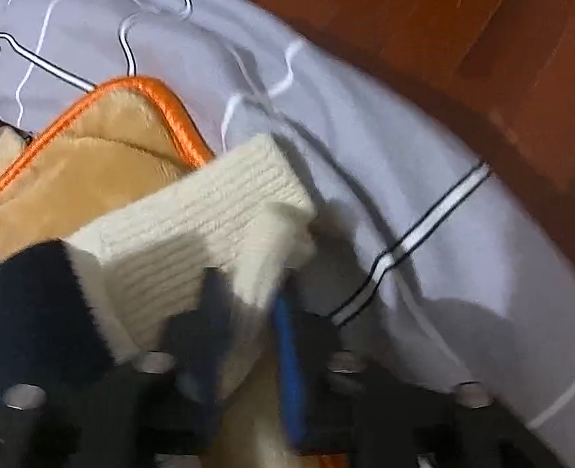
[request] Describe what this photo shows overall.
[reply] A grey fabric with black and white lines lies rumpled beside a reddish-brown surface. On it are a tan piece with an orange edge, a cream ribbed fabric and something dark blue at the left. Dark, blurry gripper parts run along the bottom of the picture.
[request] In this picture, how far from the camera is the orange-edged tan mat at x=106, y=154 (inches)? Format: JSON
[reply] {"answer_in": 7.1}
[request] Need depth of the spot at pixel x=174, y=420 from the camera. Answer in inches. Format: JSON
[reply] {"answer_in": 2.8}
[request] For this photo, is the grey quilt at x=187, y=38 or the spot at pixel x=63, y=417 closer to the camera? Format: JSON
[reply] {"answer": "spot at pixel x=63, y=417"}
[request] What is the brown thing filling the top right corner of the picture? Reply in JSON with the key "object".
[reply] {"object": "reddish-brown surface, possibly wood"}
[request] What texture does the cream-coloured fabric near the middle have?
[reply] Fine ribbed texture
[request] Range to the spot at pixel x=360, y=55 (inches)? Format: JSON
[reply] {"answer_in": 26.6}
